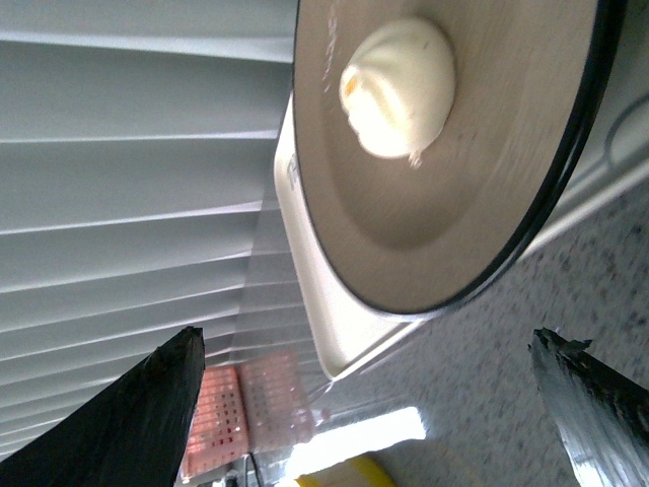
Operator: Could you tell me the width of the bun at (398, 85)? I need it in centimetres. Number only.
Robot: 5
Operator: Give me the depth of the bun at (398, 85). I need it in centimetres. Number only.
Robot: 16
